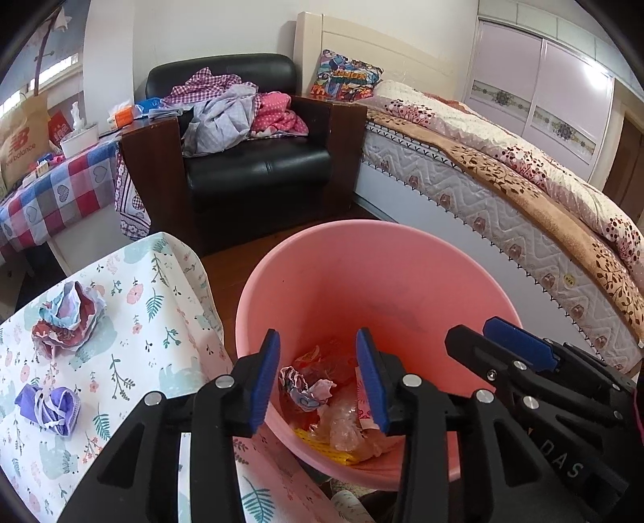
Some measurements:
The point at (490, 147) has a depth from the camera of 72 cm.
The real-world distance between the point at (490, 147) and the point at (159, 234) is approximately 108 cm.
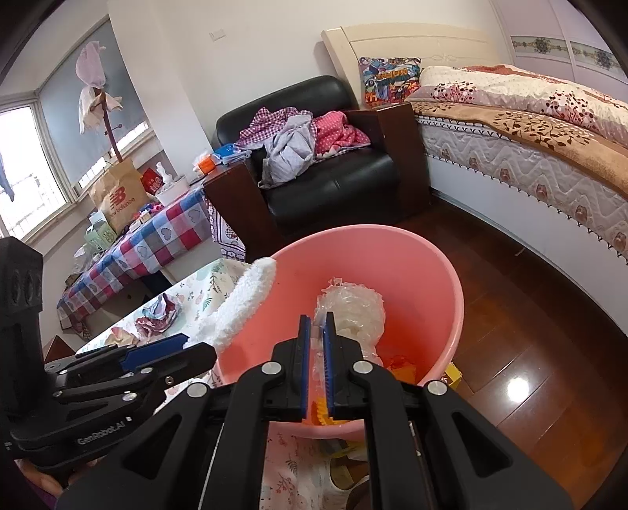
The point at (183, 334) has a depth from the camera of 15 cm.
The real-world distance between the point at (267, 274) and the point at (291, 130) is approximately 102 cm.
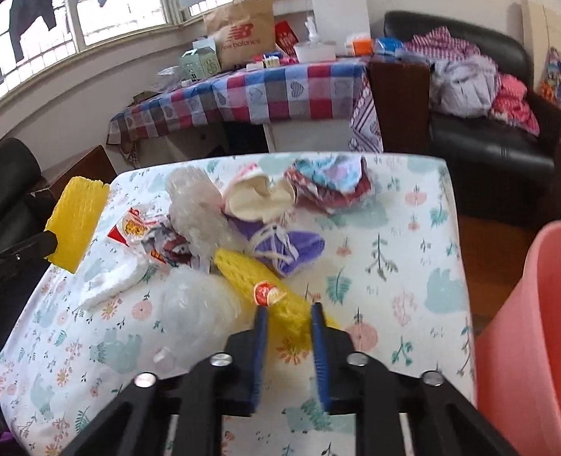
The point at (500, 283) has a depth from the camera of 57 cm.
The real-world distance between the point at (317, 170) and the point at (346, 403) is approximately 21 cm.
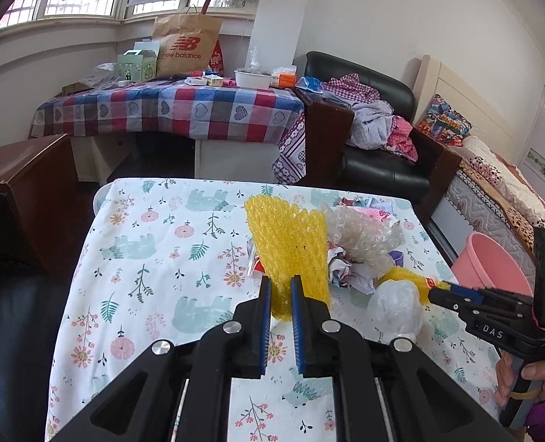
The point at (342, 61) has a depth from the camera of 112 cm.
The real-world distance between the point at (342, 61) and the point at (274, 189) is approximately 128 cm.
